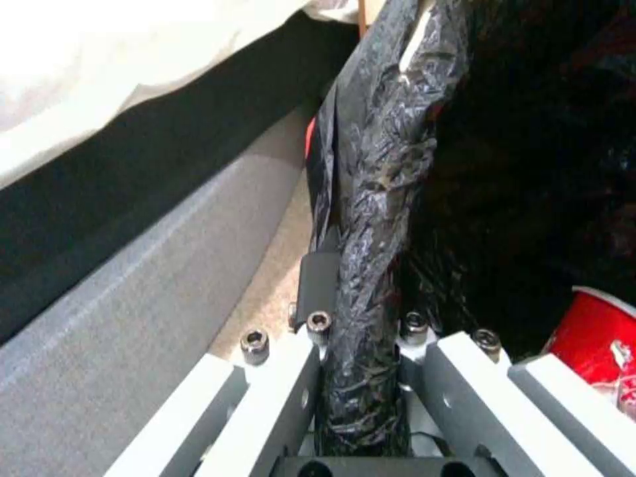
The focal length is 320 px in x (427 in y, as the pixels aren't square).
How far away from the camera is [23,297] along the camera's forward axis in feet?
1.032

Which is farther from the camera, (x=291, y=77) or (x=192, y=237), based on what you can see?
(x=291, y=77)

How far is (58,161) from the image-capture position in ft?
1.004

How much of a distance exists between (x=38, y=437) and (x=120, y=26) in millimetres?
316

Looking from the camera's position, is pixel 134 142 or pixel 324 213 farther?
pixel 134 142

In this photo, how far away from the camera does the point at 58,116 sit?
0.896 ft

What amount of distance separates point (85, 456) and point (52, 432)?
47 mm

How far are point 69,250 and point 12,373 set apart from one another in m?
0.097

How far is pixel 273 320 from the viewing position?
0.543 m

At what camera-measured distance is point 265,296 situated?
22.96 inches

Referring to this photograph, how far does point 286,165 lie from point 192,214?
0.983ft

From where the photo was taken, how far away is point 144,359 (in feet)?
1.361

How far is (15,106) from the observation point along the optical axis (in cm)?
24.5

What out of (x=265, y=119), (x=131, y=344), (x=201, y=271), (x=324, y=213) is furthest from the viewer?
(x=265, y=119)

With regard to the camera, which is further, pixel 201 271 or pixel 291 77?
pixel 291 77

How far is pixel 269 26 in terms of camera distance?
45.3cm

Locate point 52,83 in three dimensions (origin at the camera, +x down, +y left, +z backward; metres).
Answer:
(-0.097, 0.219, -0.261)

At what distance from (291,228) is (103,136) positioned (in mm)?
418

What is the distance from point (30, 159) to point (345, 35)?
1.992ft

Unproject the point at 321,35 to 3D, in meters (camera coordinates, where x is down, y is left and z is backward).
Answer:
(-0.309, -0.003, -0.644)

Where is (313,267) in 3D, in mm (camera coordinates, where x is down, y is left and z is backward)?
(7, 3, -120)

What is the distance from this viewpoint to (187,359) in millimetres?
480

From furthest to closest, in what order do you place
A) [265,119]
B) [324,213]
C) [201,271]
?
[265,119]
[201,271]
[324,213]
